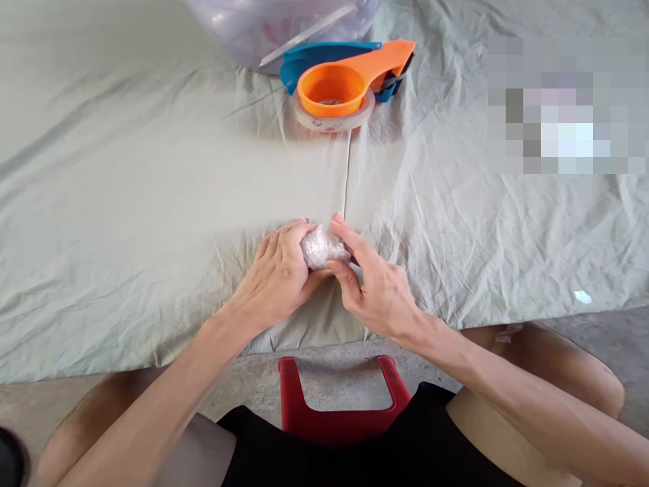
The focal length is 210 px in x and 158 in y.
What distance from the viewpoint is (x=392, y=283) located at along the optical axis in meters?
0.19

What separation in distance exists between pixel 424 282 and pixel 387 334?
10.8 cm

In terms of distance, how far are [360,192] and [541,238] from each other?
246mm

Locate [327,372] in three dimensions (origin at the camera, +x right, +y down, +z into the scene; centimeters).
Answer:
(0.8, 56.9, 70.8)

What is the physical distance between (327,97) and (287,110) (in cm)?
5.7

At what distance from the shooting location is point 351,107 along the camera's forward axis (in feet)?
0.84

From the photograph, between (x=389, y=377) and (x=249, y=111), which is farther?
(x=389, y=377)

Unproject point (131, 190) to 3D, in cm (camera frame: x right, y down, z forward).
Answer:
(-25.4, -9.2, 25.8)

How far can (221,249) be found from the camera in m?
0.26

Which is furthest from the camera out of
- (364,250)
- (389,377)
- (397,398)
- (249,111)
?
(389,377)

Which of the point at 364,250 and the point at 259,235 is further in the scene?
the point at 259,235

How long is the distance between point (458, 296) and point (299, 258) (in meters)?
0.21

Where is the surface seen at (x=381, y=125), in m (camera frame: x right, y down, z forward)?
(0.077, -0.214, 0.305)

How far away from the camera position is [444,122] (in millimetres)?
315

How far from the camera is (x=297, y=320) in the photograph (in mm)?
256

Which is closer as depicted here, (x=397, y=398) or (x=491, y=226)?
(x=491, y=226)

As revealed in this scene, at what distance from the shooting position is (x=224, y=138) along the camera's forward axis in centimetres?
28.2

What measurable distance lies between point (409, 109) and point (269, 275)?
0.35 m

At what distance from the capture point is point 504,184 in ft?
1.01

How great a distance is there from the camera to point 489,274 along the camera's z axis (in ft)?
0.94

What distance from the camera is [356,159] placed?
0.957ft

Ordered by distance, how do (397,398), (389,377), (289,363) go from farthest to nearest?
(289,363) → (389,377) → (397,398)

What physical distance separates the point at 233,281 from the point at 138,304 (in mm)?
122
